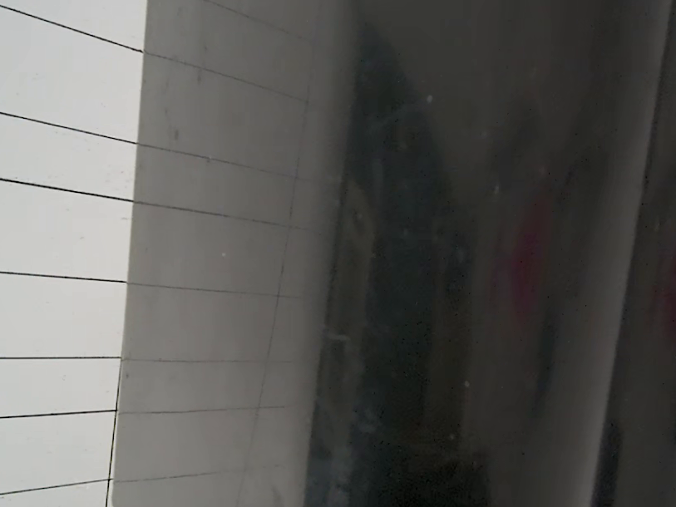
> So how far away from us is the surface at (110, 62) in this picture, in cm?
That's 60.4 cm.
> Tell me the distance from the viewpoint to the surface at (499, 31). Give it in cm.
7.4 cm, roughly.
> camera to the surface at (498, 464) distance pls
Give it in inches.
Close to 2.8 in.
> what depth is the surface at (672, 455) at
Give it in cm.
It's 10.6 cm away.
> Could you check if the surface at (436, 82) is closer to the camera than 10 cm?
yes
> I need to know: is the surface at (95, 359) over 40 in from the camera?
no
